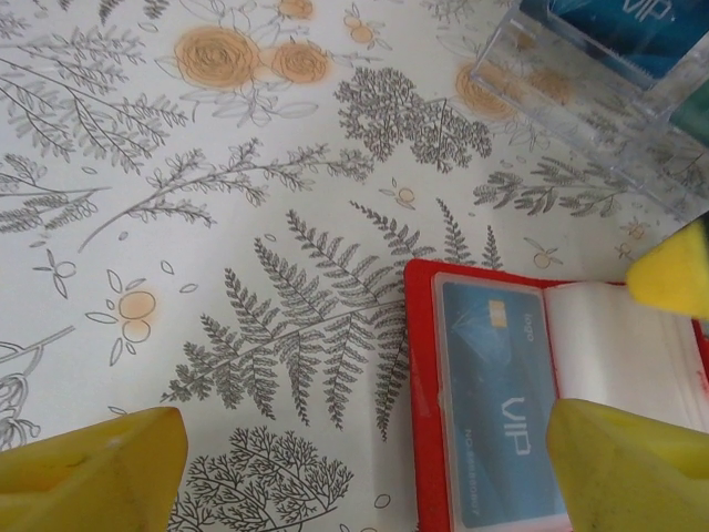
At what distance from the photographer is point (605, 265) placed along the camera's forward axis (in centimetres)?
21.7

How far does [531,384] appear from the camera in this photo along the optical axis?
174mm

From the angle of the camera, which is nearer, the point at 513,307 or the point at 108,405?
the point at 108,405

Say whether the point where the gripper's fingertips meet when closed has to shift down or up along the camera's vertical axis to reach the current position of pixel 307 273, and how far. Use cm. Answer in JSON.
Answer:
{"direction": "up", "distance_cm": 3.2}

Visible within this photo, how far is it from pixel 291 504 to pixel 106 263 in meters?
0.115

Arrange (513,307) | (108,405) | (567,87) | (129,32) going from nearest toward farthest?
(108,405)
(513,307)
(129,32)
(567,87)

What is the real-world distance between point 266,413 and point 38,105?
16.4cm

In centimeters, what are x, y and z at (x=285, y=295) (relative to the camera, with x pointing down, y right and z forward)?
(1.2, -3.0, 17.8)

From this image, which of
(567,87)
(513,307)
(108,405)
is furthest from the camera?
(567,87)

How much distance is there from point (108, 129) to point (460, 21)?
206 millimetres

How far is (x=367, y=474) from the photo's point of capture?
16.0 centimetres

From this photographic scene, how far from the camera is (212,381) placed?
16.0 cm

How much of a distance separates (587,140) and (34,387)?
28.6 centimetres

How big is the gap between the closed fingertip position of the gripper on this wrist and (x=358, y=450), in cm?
7.7

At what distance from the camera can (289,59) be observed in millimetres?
222

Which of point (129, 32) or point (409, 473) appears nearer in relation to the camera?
point (409, 473)

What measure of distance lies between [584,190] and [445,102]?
0.089 m

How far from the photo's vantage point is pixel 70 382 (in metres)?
0.151

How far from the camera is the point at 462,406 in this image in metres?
0.160

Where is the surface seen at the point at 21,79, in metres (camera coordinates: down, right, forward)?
(-0.082, -0.148, 0.187)

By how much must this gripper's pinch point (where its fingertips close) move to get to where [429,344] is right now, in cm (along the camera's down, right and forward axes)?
(-0.5, 2.5, 7.2)

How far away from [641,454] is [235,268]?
0.487 ft

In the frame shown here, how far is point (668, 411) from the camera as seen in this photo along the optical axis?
0.187 metres

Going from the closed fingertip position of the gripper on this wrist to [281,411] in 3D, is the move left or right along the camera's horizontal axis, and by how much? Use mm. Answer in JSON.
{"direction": "left", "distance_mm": 30}

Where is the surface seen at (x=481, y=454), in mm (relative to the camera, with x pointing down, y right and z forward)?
(68, 45, 155)

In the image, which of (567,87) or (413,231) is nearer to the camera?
(413,231)

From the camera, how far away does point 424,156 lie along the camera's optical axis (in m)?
0.218
